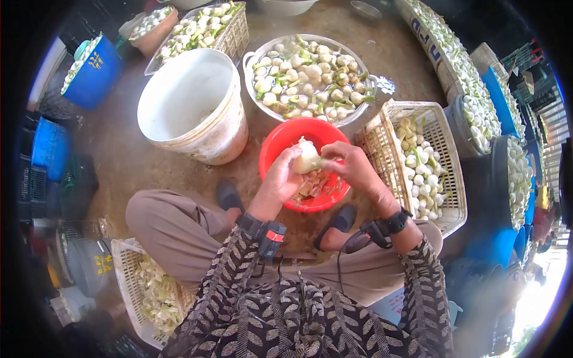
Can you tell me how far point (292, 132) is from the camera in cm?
54.2

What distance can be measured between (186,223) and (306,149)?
0.32m

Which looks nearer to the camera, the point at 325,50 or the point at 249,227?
the point at 249,227

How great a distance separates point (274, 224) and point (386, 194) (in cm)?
21.3

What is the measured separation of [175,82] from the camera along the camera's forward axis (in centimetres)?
42.4

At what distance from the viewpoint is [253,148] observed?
76.5 centimetres

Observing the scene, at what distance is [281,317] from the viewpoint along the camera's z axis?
21.7 cm

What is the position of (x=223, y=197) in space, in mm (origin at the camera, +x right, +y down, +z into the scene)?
(-284, 47, 683)

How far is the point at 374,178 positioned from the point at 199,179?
2.270 feet

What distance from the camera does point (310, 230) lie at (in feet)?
2.47

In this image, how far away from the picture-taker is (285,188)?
1.172ft

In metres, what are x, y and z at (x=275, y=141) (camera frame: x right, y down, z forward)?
(-0.061, -0.132, 0.536)

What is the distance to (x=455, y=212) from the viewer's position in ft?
1.95

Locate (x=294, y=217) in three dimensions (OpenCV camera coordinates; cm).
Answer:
(-0.7, 13.2, 74.5)

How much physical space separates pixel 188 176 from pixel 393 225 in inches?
31.44

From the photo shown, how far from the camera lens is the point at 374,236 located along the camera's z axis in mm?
329

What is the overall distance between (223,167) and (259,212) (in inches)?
18.72

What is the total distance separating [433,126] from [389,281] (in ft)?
2.29

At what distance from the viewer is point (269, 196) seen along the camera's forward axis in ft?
1.13
